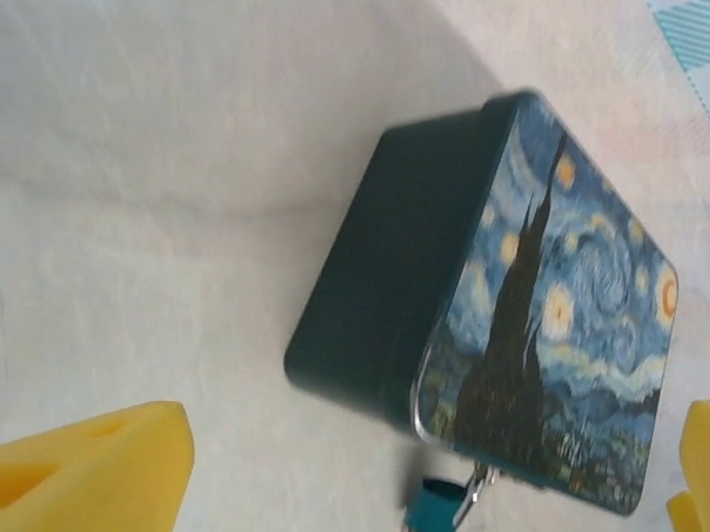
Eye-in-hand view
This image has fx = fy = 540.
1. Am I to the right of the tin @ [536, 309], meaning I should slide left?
Nope.
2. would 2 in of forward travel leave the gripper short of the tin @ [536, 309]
Yep.
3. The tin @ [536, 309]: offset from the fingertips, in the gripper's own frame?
1.5 in right, 1.6 in down, 3.7 in forward.
